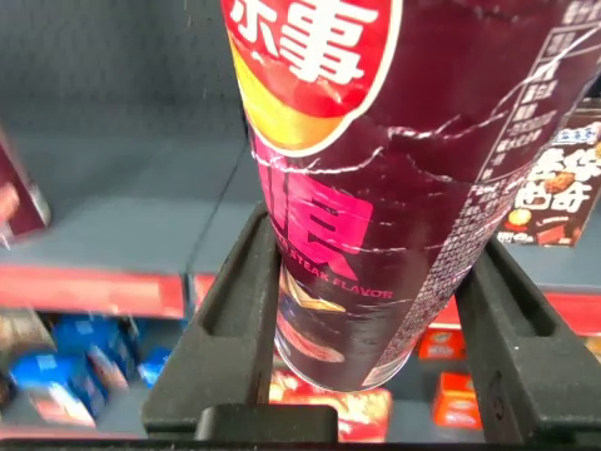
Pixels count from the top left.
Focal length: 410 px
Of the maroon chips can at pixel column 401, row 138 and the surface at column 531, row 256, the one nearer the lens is the maroon chips can at pixel column 401, row 138.
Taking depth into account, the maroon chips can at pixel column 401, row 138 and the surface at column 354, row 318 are 5.5 cm apart.
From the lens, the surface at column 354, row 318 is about 9.8 cm away.
